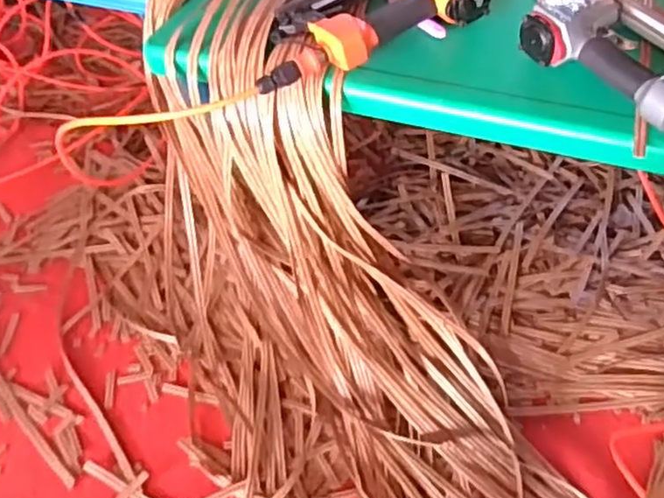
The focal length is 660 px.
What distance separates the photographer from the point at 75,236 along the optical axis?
1334 mm

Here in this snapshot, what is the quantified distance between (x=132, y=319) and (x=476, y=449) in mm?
599

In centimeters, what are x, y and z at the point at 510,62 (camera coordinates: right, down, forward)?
(20.5, -21.3, 71.3)

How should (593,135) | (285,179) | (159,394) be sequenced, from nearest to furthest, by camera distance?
1. (593,135)
2. (285,179)
3. (159,394)

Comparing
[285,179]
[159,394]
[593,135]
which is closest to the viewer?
[593,135]

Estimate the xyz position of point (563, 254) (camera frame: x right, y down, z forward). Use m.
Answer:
(0.394, 0.009, 1.088)

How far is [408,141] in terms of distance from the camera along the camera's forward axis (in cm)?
133.4

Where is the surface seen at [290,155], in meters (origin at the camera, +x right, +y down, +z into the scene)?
(-0.044, -0.113, 0.789)

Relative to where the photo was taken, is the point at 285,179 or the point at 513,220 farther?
the point at 513,220

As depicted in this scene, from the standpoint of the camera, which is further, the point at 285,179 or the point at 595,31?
the point at 285,179

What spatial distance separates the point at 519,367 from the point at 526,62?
1.630 feet

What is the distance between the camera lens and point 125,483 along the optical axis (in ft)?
3.501

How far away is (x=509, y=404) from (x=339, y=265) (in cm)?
33.6

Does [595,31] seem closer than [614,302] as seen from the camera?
Yes

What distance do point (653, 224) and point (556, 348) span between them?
29.1 centimetres

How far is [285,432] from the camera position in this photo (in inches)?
41.12

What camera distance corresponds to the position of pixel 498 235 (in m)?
1.126

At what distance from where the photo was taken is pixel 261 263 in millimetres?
1059

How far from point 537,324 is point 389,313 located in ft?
0.801

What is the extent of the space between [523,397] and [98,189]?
0.876 metres

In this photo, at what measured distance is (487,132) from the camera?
701 mm

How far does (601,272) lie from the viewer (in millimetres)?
1043

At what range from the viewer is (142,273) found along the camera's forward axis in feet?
4.113
